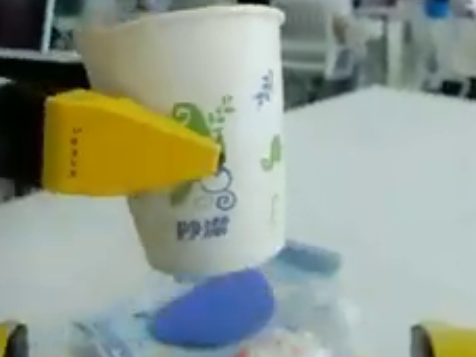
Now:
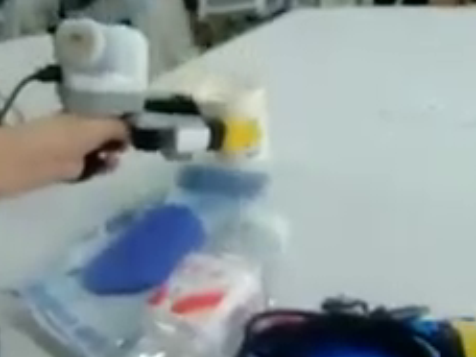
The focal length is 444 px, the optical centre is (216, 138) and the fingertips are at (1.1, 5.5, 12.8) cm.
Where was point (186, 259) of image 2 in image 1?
[265, 330]
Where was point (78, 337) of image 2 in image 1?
out of view
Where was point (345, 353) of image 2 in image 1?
out of view
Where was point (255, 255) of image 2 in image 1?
[327, 337]
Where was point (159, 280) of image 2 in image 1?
[231, 343]
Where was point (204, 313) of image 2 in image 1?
out of view
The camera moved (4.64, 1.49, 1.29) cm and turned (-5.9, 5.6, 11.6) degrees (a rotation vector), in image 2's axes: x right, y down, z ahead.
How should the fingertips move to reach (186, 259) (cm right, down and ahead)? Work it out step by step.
Same point in image 1: (265, 330)
Lens distortion: too large to triangulate
Estimated depth ≈ 26.0 cm
Right of the camera ≈ -1.8 cm
Down from the camera ≈ 7.3 cm
From the fingertips = (right, down, depth) - fingertips = (-1.8, 7.3, 26.0) - (1.1, 5.5, 12.8) = (-2.9, 1.8, 13.2) cm
Is that point where the fingertips would close? no
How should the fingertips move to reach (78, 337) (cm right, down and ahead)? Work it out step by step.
Same point in image 1: out of view, so can't triangulate
Estimated depth ≈ 26.2 cm
Right of the camera ≈ -9.1 cm
Down from the camera ≈ 13.1 cm
From the fingertips = (right, down, depth) - fingertips = (-9.1, 13.1, 26.2) - (1.1, 5.5, 12.8) = (-10.2, 7.6, 13.4) cm
Is that point where the fingertips would close? no
